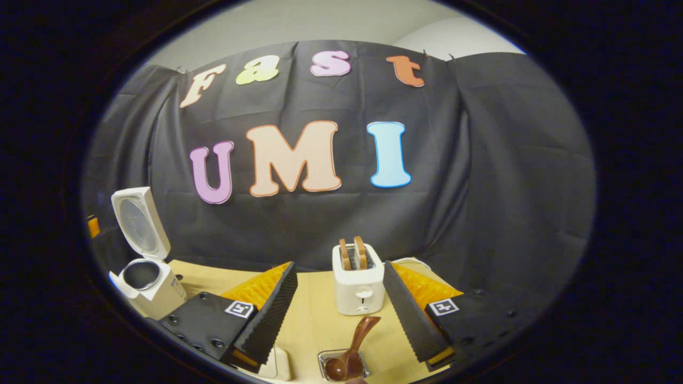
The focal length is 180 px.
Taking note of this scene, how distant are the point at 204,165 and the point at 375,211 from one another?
799mm

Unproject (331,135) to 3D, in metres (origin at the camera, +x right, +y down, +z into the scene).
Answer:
(-0.039, -0.281, 0.669)

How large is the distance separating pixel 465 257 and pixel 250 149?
3.889 feet

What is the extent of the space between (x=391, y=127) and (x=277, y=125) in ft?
1.64

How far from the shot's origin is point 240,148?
609 mm

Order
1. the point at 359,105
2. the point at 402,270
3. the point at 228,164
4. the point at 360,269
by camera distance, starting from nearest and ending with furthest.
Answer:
the point at 402,270 < the point at 360,269 < the point at 228,164 < the point at 359,105

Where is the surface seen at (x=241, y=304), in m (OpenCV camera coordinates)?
(-0.055, 0.068, 0.065)

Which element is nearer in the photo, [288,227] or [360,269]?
[360,269]

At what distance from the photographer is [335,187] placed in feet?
2.24

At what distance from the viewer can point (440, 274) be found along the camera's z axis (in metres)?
0.70

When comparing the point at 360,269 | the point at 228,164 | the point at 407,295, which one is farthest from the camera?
the point at 228,164

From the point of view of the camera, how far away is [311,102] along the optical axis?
0.65 meters

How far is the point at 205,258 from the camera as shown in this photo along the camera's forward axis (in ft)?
2.00

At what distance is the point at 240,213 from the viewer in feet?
2.12

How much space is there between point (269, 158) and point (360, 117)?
17.40 inches

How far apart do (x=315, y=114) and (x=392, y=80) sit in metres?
0.50

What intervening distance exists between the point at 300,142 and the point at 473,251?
39.63 inches

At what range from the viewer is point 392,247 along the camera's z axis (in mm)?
689

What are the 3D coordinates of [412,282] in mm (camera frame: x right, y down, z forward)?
(53, 73, 105)

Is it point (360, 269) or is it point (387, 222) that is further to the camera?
point (387, 222)

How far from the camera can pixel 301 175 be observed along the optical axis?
666mm

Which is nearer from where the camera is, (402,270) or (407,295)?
(407,295)

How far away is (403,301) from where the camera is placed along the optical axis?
8.8 cm
